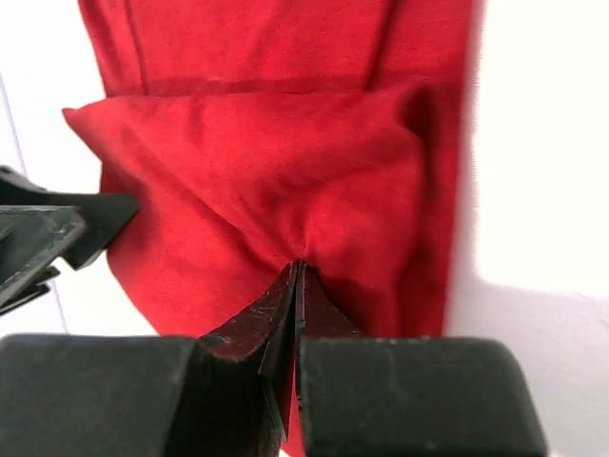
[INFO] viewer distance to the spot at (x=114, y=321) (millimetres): 407
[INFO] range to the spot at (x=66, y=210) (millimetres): 208
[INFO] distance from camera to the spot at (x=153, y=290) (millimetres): 227
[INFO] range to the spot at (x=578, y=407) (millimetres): 97
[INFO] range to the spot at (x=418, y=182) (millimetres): 109
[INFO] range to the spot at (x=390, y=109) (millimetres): 107
